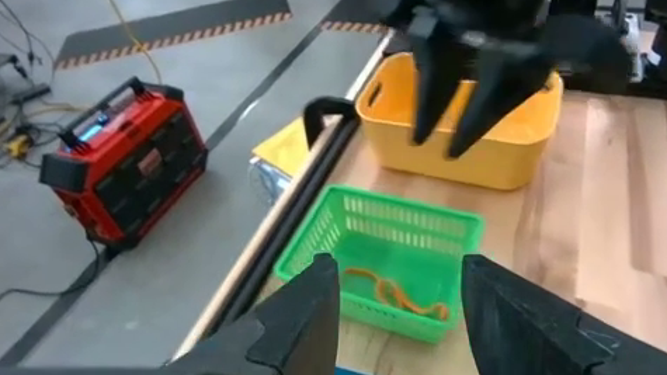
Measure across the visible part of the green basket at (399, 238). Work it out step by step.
Actual size ~ 11.4 cm
Edge pixels: (359, 320), (393, 197)
Size in the image = sqrt((393 - 359)**2 + (320 - 197)**2) = 128 px
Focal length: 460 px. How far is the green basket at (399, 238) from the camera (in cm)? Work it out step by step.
Depth = focal length * actual size / size in the image = 460 * 11.4 / 128 = 41.0 cm
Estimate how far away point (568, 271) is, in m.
0.41
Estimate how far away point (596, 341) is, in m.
0.06
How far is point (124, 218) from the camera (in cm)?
153.1
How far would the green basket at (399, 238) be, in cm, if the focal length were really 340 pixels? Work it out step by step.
Depth = focal length * actual size / size in the image = 340 * 11.4 / 128 = 30.3 cm
